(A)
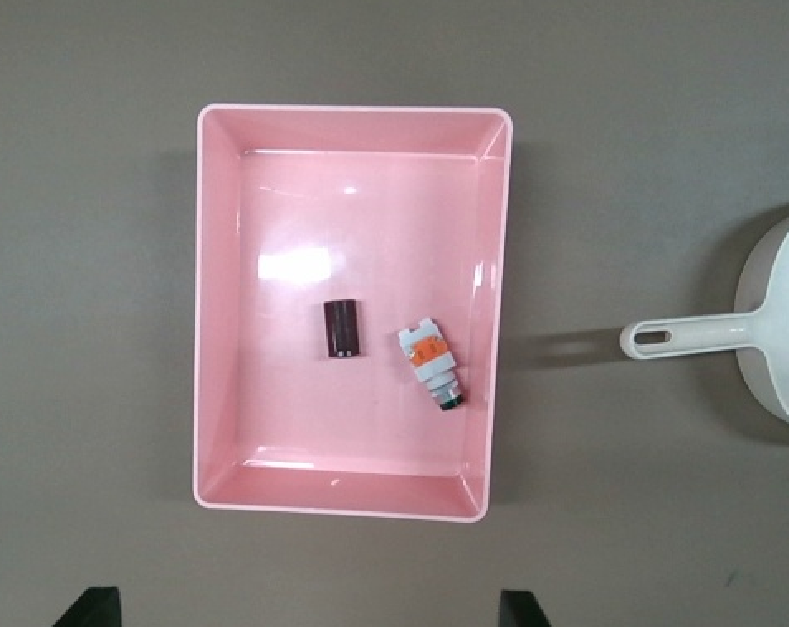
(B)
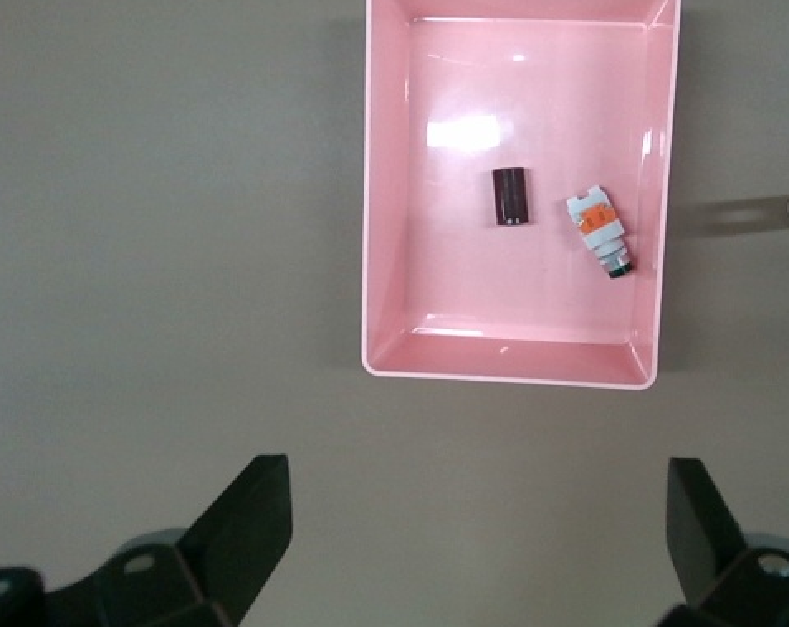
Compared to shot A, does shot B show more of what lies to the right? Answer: No.
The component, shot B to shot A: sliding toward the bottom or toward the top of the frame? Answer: Toward the bottom.
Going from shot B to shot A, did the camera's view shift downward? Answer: No.
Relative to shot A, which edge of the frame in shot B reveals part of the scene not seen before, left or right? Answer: Left.
